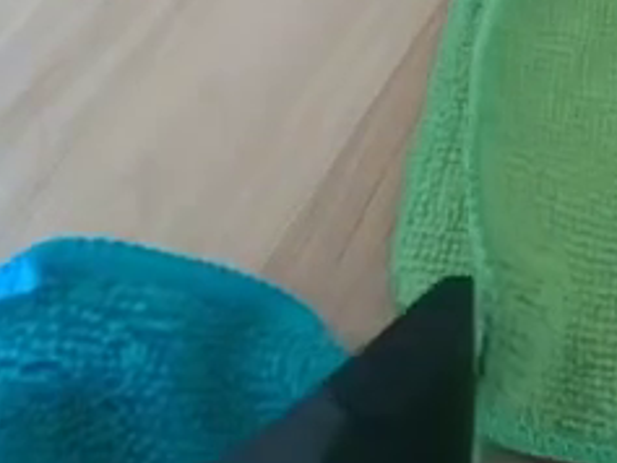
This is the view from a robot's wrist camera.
please estimate depth for the teal towel at (126, 370)
Report lengths in cm. Just the number.
12.8
Kindly provide the distance between point (521, 154) and the teal towel at (126, 370). Report lengths in cm. Just the number.
7.7
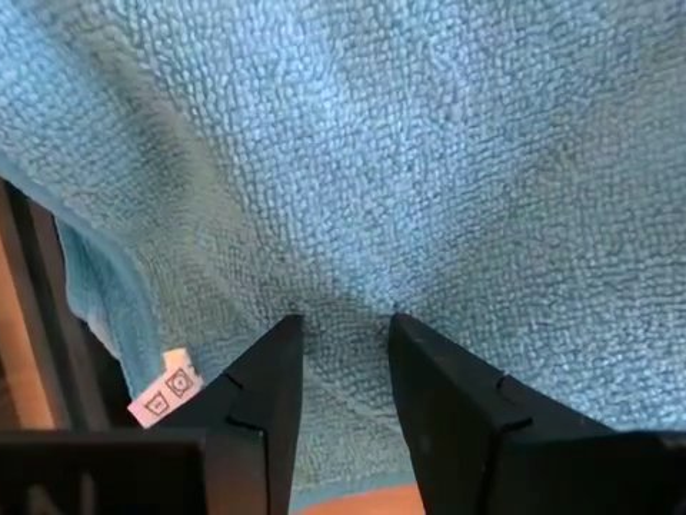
please estimate depth for the cloth at (339, 328)
Report lengths in cm. Just the number.
11.1
Kindly provide the distance between the folded light blue towel at (332, 286) and the cloth at (339, 328). Report lengths in cm. Just the number.
1.1
